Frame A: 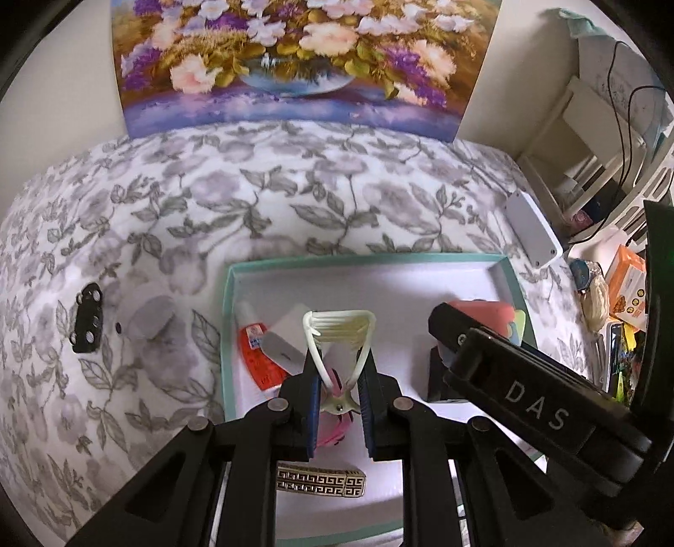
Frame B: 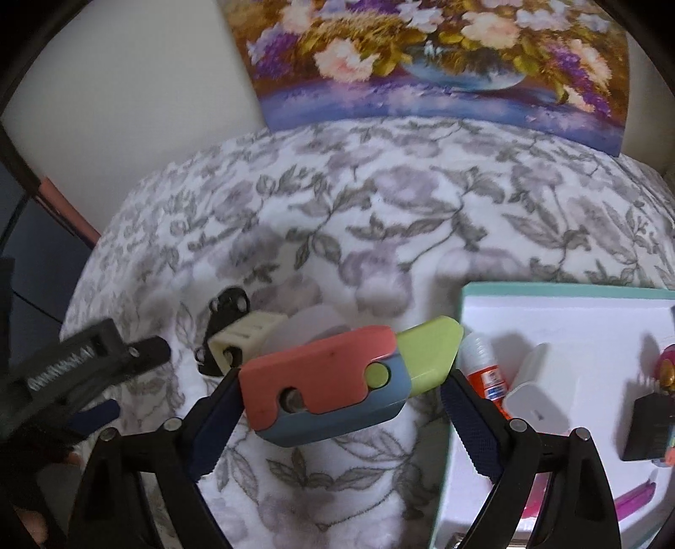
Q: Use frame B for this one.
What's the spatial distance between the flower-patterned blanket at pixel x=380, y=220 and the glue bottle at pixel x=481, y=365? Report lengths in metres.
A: 0.144 m
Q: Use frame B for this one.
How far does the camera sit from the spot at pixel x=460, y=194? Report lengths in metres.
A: 0.206 m
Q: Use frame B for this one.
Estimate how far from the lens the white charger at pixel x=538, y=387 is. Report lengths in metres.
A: 0.093 m
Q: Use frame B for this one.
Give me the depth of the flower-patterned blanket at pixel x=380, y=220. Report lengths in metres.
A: 0.216 m
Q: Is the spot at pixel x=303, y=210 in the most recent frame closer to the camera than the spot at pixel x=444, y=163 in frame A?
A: yes
